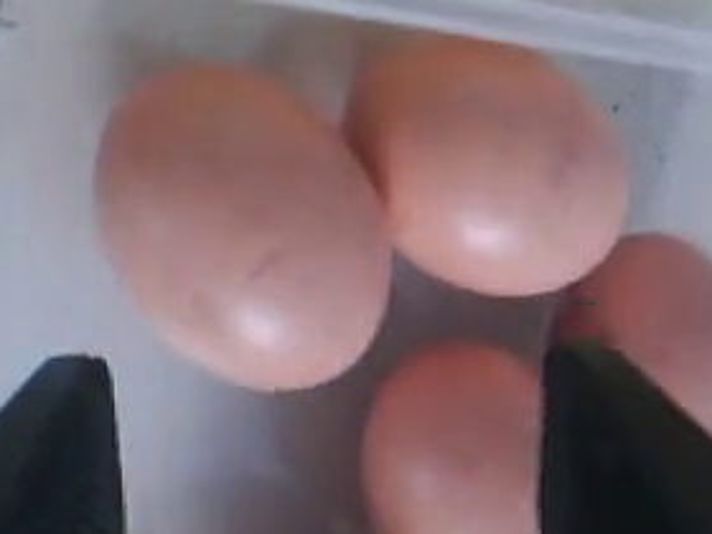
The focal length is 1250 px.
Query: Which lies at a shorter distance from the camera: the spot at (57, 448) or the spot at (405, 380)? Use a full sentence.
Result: Checking the spot at (57, 448) against the spot at (405, 380), the one with less depth is the spot at (57, 448).
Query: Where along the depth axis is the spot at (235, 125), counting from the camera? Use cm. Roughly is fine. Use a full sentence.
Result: The distance between the lens and the spot at (235, 125) is 18 cm.
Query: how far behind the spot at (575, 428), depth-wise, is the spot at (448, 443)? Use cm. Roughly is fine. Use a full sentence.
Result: The depth offset of the spot at (448, 443) relative to the spot at (575, 428) is 12 cm.
